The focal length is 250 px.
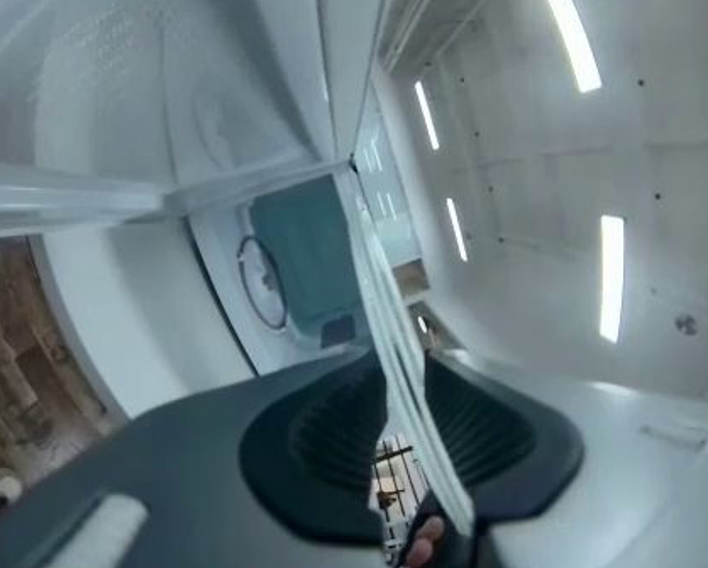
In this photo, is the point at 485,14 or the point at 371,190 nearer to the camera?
the point at 485,14

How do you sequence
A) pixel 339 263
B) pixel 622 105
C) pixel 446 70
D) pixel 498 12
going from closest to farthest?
pixel 339 263 < pixel 622 105 < pixel 498 12 < pixel 446 70

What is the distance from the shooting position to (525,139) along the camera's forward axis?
2546 mm

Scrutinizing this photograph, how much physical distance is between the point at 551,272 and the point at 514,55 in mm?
3129

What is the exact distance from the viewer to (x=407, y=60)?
3.555 metres

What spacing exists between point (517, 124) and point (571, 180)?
1.149m

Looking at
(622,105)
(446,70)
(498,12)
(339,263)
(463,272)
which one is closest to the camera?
(339,263)

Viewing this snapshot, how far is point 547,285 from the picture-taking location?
3276 mm

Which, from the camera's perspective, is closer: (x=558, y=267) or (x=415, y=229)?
(x=558, y=267)

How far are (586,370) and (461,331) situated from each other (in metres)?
2.108

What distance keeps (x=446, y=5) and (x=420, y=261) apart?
475.5 cm

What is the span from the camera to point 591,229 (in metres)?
2.105

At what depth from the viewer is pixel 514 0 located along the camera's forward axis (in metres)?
1.442

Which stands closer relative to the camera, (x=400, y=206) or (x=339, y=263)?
(x=339, y=263)

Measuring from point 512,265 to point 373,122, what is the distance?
3.892m

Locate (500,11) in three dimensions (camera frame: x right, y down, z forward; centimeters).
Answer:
(177.3, -341.0, 170.7)

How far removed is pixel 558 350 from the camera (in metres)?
3.085

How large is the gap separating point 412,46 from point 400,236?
370.2 cm

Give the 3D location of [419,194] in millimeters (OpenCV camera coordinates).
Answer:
(1328, -1836, 4878)

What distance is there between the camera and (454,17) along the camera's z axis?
2.276m

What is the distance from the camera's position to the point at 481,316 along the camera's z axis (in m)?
4.422

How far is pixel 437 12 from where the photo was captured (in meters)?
2.174

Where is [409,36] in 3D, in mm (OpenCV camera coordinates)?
(732, -3819, 2730)
